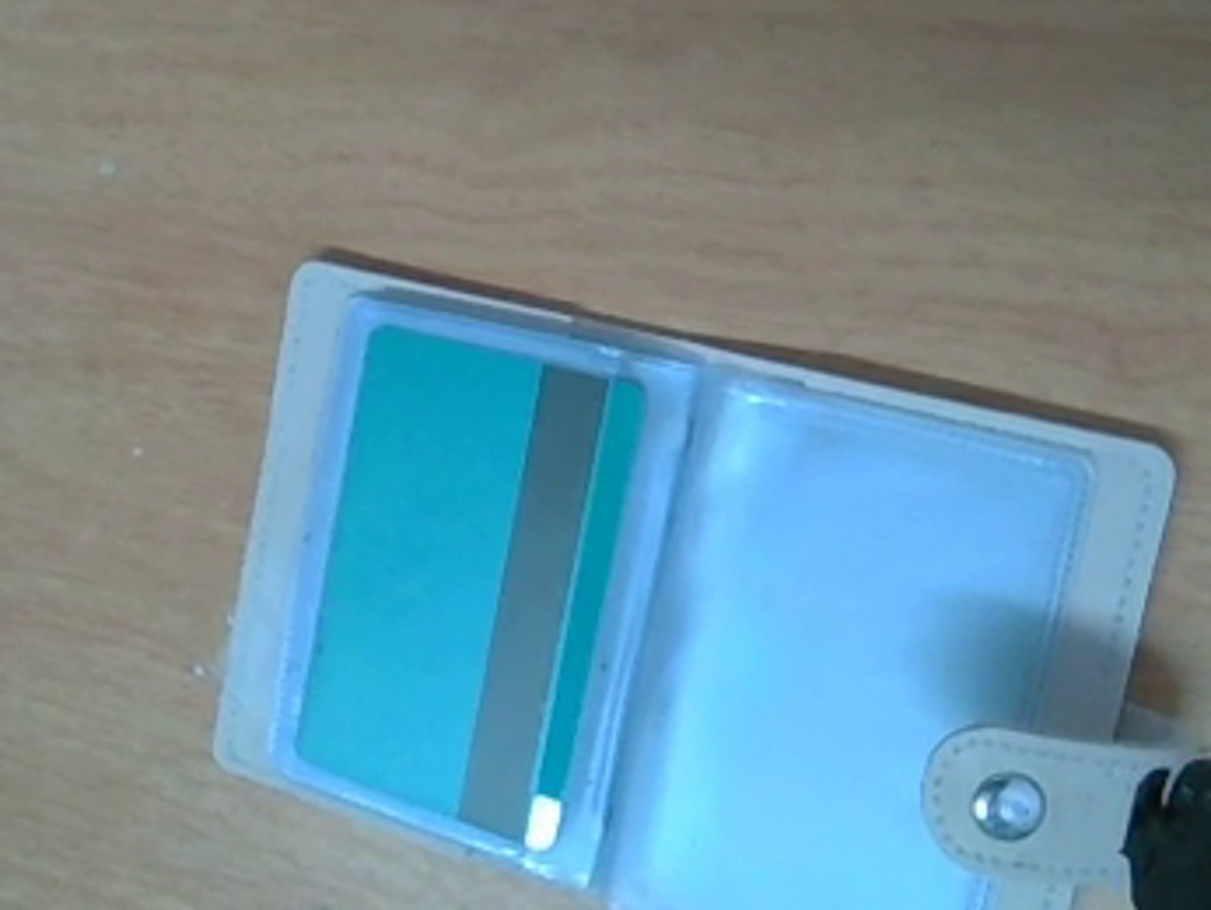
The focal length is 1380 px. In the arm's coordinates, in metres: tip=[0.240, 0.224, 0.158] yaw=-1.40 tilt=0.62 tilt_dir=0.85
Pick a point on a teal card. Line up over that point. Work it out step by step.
Teal card: pixel (432, 607)
Spot straight below the gripper: (854, 564)
Offset right in the picture: about -0.075 m
Offset up in the picture: about -0.011 m
Picture right, in the arm's axes = (cos(yaw), sin(yaw)) = (cos(-1.40), sin(-1.40)) = (0.170, -0.985)
Picture up, in the arm's axes = (-sin(yaw), cos(yaw)) = (0.985, 0.170)
Move = offset right * picture right + offset up * picture up = -0.075 * (0.170, -0.985) + (-0.011) * (0.985, 0.170) = (-0.024, 0.072) m
Target = tip + move = (0.240, 0.224) + (-0.024, 0.072) = (0.216, 0.296) m
Length of the move = sqrt((-0.024)^2 + 0.072^2) = 0.076 m
Lined up to begin with (within 0.02 m)? 0.076 >= 0.02, so no
